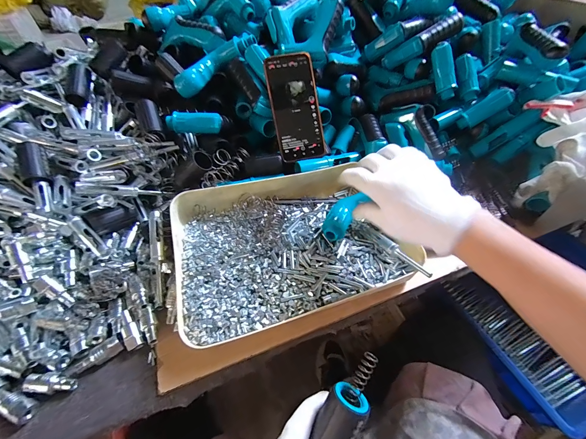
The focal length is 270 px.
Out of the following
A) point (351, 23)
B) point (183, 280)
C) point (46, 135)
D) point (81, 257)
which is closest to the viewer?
point (183, 280)

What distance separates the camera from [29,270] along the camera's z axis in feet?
1.144

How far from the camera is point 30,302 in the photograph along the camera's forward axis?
0.338 m

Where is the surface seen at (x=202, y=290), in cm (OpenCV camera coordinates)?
(-11.4, 8.9, 33.8)

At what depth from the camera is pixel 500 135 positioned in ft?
1.647

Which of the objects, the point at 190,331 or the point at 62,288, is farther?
the point at 62,288

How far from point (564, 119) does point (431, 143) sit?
21.3cm

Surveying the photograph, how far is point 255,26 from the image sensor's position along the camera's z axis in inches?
20.36

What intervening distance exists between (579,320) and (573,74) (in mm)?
472

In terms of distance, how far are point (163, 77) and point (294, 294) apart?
422 mm

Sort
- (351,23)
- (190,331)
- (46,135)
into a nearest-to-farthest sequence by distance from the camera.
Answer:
(190,331) → (46,135) → (351,23)

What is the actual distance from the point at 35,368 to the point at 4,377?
0.114ft

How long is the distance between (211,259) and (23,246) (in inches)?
9.51

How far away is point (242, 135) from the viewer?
1.615 ft

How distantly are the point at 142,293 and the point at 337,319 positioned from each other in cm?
26.4

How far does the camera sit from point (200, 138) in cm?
46.6

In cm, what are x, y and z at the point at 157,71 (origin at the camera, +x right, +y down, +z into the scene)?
(-23.6, -25.8, 46.7)

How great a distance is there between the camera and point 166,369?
324 mm

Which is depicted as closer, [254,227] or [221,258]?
[221,258]

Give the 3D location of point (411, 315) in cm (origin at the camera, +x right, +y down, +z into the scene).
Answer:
(30.2, 24.5, 68.6)

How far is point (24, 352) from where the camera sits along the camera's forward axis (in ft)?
1.053

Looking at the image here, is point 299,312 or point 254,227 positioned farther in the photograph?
point 254,227

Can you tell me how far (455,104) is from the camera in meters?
0.522
